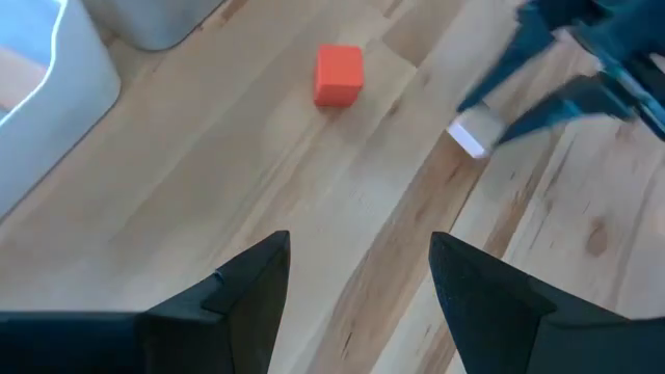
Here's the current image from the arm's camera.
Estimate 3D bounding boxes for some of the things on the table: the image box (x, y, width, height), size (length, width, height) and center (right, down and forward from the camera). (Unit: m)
- red cube: [315, 45, 49, 62], [0.033, 0.031, 0.032], [0.002, -0.075, 0.238] m

